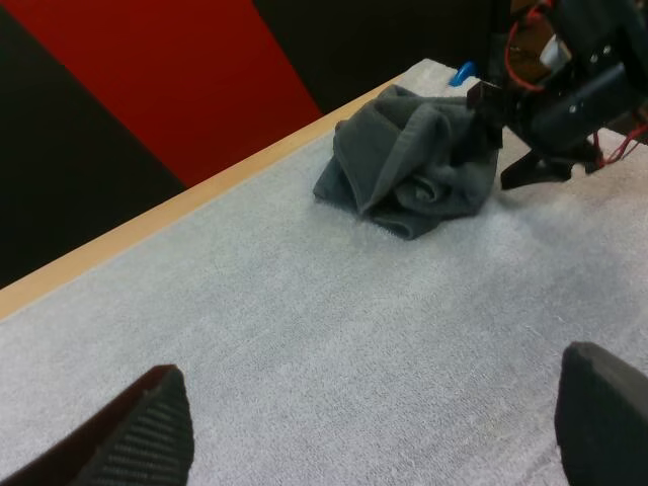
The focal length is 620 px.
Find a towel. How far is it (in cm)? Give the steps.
Position in the image: (410, 163)
Opposite edges: (335, 131), (492, 188)
Apparent size = √((492 - 335)² + (188 - 131)²) = 167 px
Real size ≈ 15.4 cm
Distance = focal length × real size / apparent size = 620 × 15.4 / 167 = 57.2 cm
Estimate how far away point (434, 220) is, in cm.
56.3
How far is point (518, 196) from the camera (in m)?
0.584
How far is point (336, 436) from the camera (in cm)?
42.0
